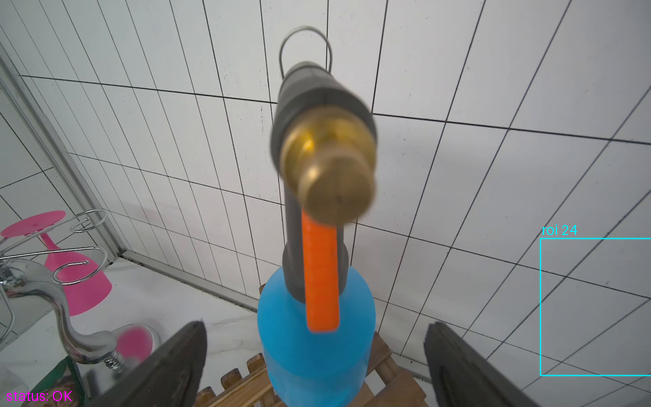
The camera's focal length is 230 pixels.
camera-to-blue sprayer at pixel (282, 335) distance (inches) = 6.1
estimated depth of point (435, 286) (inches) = 14.6
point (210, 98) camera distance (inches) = 13.3
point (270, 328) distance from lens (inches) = 6.4
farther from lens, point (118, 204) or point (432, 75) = point (118, 204)
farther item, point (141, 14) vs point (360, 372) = point (141, 14)
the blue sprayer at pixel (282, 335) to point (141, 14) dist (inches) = 16.4
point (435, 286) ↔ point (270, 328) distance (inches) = 12.3
